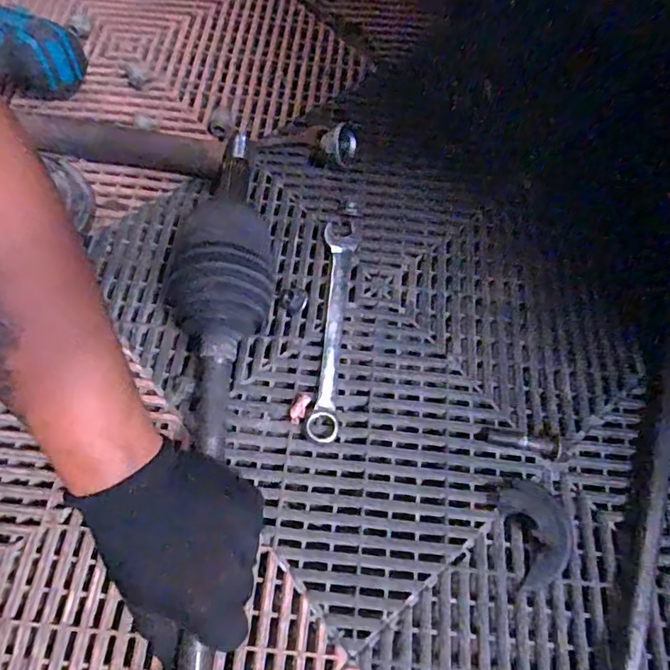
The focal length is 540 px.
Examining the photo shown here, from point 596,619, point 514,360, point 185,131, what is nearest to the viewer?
point 596,619

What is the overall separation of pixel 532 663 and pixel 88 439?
1.048 feet

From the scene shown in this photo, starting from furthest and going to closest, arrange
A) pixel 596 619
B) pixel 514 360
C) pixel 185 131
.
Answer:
pixel 185 131
pixel 514 360
pixel 596 619

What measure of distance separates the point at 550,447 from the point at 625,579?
100mm

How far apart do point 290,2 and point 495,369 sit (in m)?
0.49

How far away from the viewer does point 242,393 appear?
43.0 centimetres

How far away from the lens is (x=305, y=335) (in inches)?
17.93

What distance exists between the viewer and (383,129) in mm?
548

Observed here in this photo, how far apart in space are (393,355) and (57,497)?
0.904 ft

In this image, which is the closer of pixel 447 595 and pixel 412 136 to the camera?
pixel 447 595

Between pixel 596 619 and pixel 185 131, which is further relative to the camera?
pixel 185 131

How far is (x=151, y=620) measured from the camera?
31.6 cm

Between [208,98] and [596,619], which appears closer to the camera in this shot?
[596,619]

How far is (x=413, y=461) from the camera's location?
415mm

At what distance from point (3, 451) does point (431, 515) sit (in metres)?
0.32

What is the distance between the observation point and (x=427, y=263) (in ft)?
1.61

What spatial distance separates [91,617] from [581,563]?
341 millimetres

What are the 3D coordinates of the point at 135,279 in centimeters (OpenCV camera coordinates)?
(-17.7, -4.9, 47.4)

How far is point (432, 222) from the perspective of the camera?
505 mm

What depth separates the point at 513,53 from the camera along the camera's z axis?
51.3 centimetres

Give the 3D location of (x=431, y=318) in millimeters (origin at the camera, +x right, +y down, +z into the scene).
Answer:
(85, -14, 472)

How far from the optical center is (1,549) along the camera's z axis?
1.235ft

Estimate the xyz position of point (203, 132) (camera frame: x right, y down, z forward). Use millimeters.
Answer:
(-133, -204, 536)
